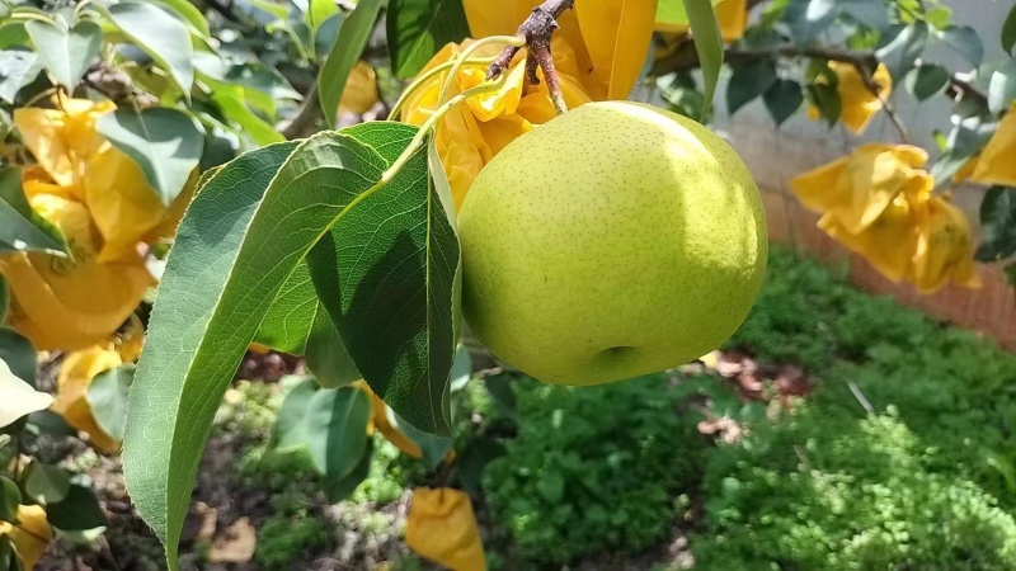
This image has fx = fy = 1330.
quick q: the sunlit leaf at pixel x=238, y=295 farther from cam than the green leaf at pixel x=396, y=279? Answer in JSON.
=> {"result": false}
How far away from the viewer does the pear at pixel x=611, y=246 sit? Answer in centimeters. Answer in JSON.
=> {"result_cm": 35.3}
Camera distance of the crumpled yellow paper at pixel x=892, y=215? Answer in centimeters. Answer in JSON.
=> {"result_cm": 93.2}
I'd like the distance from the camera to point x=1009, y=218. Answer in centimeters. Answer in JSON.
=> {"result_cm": 89.6}
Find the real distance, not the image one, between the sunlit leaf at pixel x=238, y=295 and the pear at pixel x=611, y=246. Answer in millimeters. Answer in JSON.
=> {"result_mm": 102}
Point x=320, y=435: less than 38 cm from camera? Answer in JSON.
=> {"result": false}
